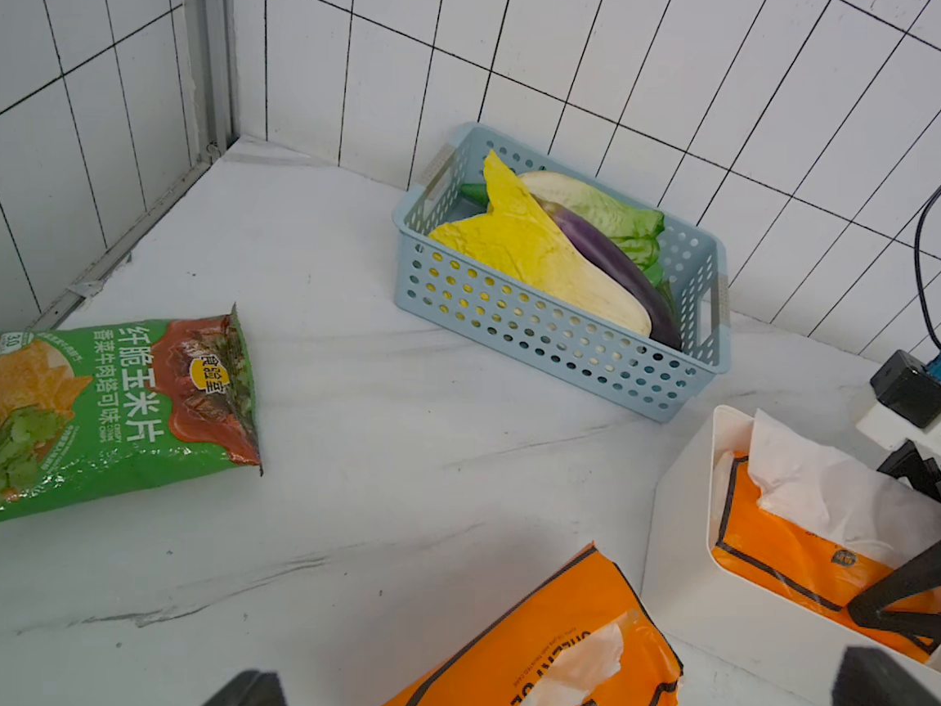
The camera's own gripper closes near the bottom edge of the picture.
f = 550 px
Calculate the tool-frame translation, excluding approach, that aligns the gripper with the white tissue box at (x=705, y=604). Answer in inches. right by 4.3 inches, down by 7.1 inches
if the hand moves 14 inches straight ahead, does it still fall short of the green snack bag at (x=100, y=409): no
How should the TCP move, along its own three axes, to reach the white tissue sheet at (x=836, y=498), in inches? right by 7.5 inches, down by 5.1 inches, forward by 8.3 inches
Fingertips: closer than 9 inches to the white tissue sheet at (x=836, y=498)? no
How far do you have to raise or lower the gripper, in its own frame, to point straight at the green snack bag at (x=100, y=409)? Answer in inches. down by 2.5 inches
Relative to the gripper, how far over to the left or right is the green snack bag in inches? left by 9.3 inches
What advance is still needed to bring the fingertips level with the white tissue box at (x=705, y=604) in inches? 7.1 inches
